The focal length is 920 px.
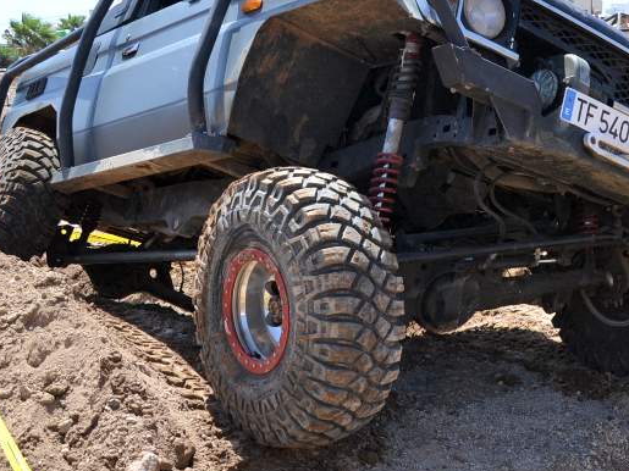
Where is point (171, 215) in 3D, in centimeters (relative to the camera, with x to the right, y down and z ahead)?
(-71, -10, 461)

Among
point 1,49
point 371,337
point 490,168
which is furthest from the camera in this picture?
point 1,49

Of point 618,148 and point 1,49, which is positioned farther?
point 1,49

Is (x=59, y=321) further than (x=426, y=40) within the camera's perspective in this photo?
Yes

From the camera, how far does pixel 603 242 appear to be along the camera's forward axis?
4.09 meters

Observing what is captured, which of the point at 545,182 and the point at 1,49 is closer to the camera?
the point at 545,182

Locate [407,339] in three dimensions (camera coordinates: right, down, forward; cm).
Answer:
(51, 58, 507)

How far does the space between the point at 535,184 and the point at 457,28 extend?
3.55ft

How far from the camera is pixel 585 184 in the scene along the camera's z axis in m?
3.59

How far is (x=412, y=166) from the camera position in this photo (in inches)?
136

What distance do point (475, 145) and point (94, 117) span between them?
244 cm

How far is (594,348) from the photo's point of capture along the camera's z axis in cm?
448

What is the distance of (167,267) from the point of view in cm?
586

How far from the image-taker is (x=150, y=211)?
4826mm

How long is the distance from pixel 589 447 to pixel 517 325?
1.88 metres

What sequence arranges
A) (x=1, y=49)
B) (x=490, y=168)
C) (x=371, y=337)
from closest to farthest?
(x=371, y=337) < (x=490, y=168) < (x=1, y=49)

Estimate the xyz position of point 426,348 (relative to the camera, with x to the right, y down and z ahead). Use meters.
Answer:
(0.61, 0.61, 4.95)

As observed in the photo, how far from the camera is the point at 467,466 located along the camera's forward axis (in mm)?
3523

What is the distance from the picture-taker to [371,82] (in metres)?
4.05

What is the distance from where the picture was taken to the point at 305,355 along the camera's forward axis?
3.05 metres

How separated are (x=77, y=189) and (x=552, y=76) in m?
2.87

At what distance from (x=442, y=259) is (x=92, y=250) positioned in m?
2.76

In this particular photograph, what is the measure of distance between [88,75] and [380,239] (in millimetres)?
2599
